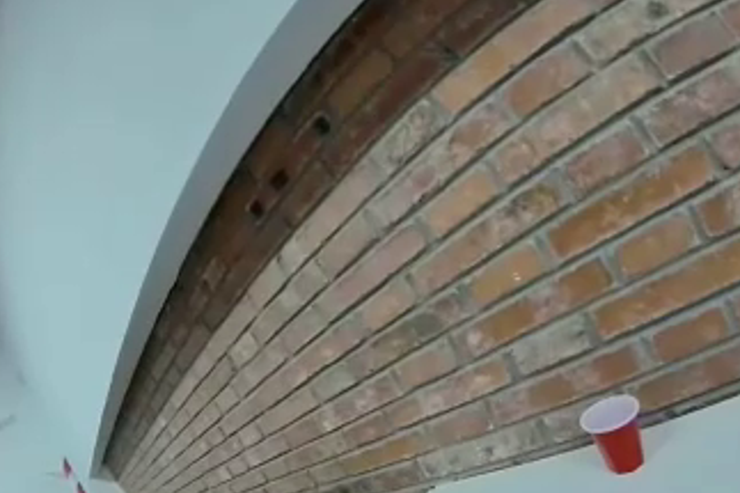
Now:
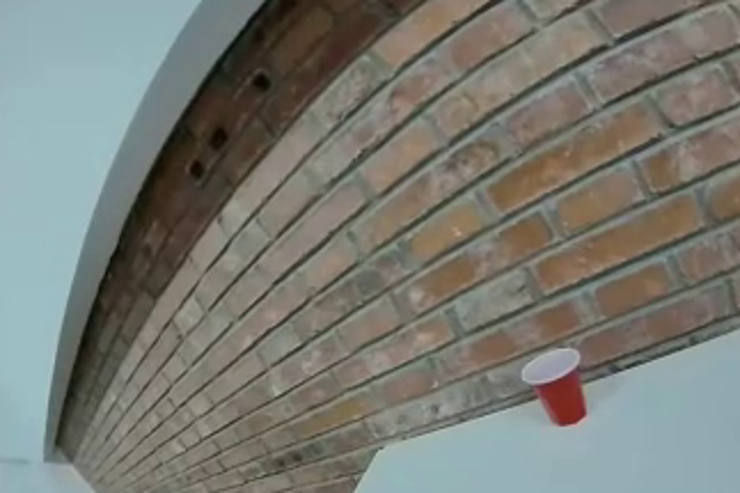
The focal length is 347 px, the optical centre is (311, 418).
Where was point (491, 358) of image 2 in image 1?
[548, 402]
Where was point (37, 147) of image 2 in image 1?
[101, 182]
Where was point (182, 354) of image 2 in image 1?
[235, 386]
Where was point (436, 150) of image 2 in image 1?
[496, 195]
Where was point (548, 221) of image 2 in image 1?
[607, 266]
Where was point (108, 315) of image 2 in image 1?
[164, 344]
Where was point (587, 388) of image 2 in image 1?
[644, 434]
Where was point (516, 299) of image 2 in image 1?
[575, 344]
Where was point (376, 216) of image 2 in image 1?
[436, 260]
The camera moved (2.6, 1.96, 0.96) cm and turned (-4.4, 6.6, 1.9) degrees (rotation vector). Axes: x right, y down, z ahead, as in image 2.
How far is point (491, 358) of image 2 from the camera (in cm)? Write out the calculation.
Match in image 1: (548, 402)
Lens distortion: too large to triangulate
Depth ≈ 49.9 cm
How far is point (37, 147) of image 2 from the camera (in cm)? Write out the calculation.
Match in image 1: (101, 182)
Lens distortion: too large to triangulate
Depth ≈ 51.3 cm
